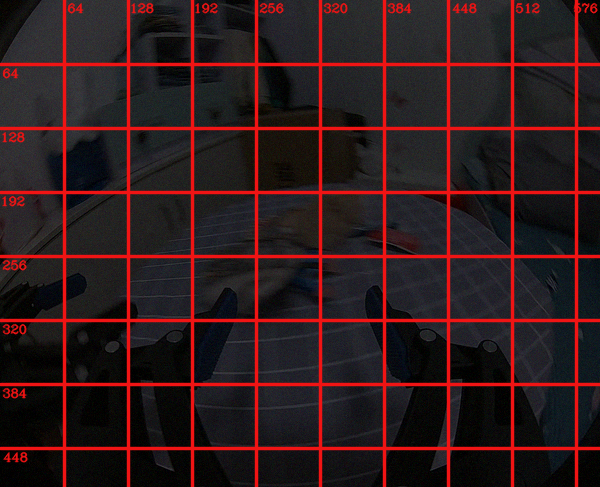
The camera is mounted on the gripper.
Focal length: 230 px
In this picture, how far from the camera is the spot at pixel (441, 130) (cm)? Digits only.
122
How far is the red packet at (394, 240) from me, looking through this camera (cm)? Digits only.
27
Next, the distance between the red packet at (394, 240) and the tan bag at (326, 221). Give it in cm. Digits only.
9
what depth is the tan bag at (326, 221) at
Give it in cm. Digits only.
29
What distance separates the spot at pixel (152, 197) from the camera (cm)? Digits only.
69
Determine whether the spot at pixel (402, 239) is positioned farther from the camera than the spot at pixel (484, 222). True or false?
false
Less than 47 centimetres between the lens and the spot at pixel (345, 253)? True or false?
true
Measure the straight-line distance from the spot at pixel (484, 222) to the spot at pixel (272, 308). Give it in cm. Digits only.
111
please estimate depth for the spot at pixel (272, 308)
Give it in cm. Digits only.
22
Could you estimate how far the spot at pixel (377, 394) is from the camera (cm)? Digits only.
13
